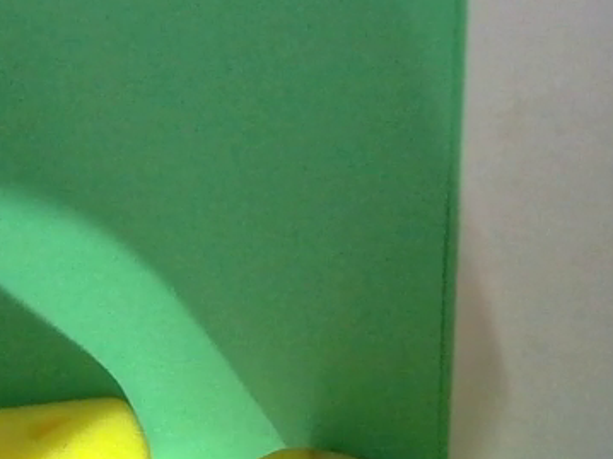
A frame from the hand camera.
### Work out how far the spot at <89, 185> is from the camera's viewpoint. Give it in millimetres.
Close to 98 millimetres.

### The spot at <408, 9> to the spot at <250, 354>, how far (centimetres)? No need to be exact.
Best guess: 5 centimetres.

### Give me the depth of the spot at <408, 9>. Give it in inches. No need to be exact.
It's 3 inches away.

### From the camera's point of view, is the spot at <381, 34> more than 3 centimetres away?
yes

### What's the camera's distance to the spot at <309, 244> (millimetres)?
The spot at <309, 244> sits about 84 millimetres away.

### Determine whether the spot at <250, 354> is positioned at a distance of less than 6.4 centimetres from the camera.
no

